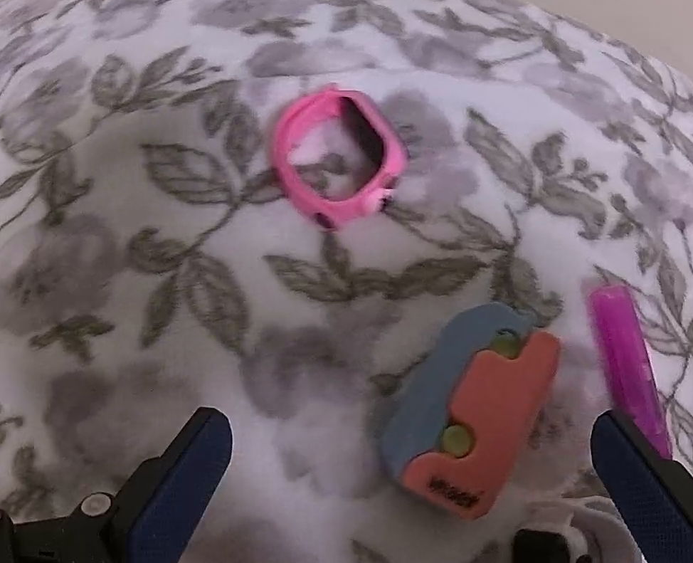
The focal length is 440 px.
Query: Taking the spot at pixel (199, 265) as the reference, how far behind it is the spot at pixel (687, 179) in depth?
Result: 4.4 centimeters
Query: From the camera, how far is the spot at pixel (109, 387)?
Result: 14.0 centimeters
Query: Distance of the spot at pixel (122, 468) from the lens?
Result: 12.9 centimeters
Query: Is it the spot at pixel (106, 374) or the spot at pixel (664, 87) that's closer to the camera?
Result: The spot at pixel (106, 374)
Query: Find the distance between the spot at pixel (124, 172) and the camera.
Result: 17.6 centimeters
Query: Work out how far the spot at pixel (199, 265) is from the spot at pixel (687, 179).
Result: 27.5 centimeters
